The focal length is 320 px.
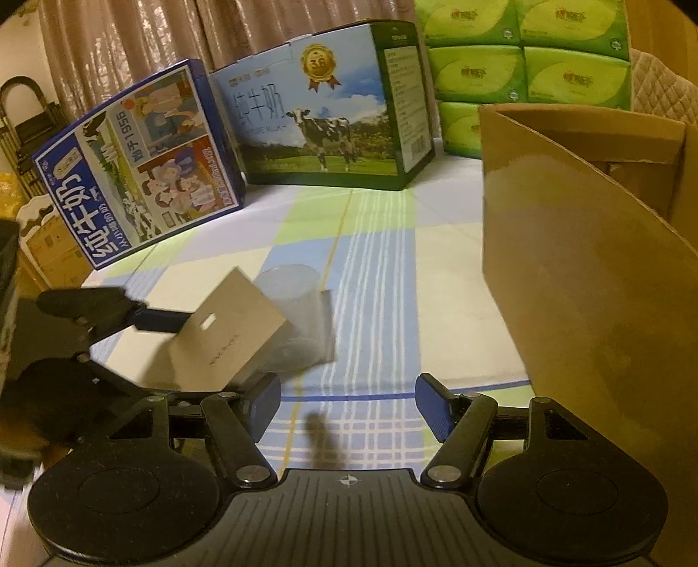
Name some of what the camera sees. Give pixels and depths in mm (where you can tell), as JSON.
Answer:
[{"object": "checked cloth", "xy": [384, 261], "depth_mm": 269}, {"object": "cow-print milk box", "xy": [322, 113], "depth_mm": 329}, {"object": "blue milk carton box", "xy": [139, 183], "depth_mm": 350}, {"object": "clear plastic container", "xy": [300, 313]}, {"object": "brown cardboard box", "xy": [588, 278], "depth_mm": 87}]

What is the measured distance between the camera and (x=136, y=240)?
1.314ft

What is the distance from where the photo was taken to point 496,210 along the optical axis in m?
0.17

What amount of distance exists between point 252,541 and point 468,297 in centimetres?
21.2

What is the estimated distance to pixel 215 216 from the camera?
414mm

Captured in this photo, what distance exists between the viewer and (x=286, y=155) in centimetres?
40.4

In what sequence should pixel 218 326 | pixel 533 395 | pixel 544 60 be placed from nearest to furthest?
pixel 533 395, pixel 218 326, pixel 544 60

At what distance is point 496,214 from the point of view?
170 millimetres

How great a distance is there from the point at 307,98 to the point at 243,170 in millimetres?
195

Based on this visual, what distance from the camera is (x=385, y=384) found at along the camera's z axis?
0.19 meters

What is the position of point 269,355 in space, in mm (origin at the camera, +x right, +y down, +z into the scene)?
(-46, 31, 182)

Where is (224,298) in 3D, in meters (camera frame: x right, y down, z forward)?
(-0.084, -0.002, 0.207)

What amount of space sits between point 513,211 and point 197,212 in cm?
39.9

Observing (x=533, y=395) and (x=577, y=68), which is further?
(x=577, y=68)

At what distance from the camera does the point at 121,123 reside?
28.9 cm

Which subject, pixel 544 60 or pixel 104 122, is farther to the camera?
pixel 104 122

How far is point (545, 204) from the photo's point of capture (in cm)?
10.8

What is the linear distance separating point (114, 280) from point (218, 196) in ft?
0.63
